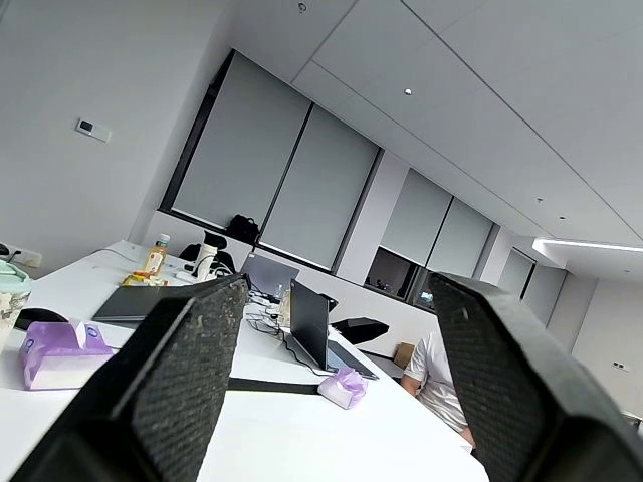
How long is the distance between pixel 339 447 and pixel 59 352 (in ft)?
1.64

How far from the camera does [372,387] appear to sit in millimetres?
1006

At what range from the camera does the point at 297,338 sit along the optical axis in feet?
3.82

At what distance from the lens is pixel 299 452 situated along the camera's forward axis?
539 mm

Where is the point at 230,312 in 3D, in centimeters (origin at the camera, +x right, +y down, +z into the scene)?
(-2.9, 1.5, 8.7)

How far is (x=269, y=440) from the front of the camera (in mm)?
539

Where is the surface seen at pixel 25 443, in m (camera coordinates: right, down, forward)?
(-0.359, 0.213, 0.348)

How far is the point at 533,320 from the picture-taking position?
65mm

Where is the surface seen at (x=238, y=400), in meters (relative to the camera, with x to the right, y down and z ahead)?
(-0.191, 0.284, 0.624)

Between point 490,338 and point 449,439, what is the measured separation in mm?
953

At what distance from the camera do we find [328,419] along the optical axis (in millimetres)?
689

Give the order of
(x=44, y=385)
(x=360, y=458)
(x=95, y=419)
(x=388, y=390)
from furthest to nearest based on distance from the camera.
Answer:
(x=388, y=390) → (x=360, y=458) → (x=44, y=385) → (x=95, y=419)

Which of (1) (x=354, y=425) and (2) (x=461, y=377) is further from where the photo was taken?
(1) (x=354, y=425)

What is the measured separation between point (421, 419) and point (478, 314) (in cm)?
98.3

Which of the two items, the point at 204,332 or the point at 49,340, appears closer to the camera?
the point at 204,332

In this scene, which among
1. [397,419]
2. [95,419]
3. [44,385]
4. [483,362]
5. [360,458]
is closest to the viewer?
[95,419]

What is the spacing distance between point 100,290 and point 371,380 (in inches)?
35.67

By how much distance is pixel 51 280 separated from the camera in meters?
0.84

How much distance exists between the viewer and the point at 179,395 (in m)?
0.06

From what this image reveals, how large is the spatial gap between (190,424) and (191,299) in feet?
0.09

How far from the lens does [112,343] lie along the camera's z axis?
64.2 cm

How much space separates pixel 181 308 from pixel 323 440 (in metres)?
0.64

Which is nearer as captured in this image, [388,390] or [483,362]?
[483,362]
